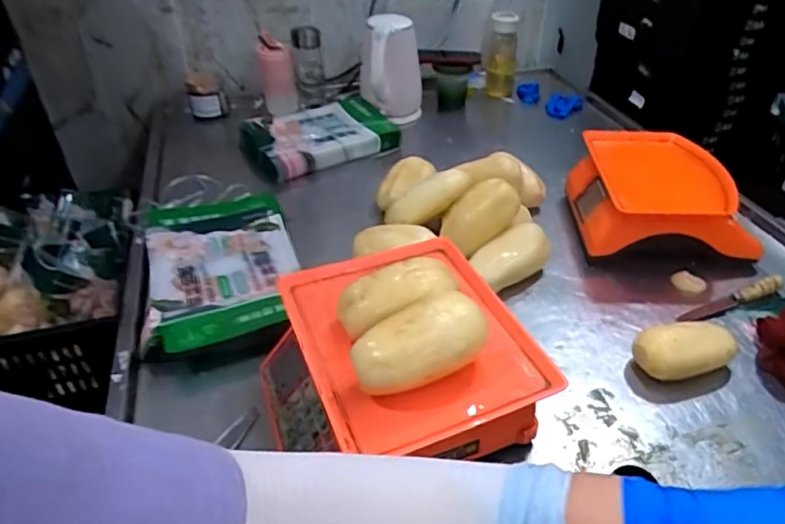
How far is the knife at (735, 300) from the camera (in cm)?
89.6
